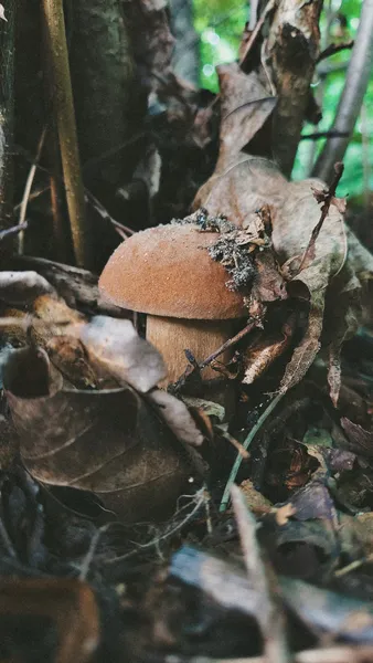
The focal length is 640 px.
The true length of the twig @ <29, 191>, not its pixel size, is 7.2 centimetres.
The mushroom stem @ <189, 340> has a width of 4.2 centimetres.
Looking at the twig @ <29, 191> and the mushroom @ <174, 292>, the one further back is the twig.
